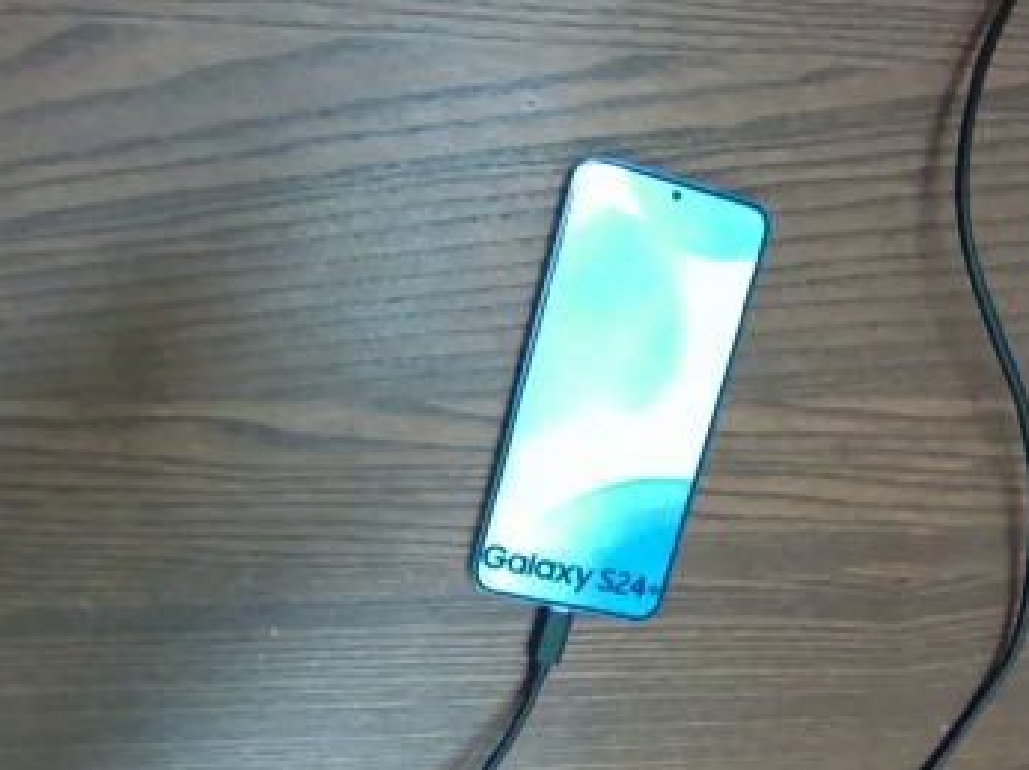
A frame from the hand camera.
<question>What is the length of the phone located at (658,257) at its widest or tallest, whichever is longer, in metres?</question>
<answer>0.158m</answer>
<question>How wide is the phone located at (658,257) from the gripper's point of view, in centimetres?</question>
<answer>7.3cm</answer>
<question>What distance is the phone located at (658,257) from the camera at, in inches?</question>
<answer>13.4in</answer>
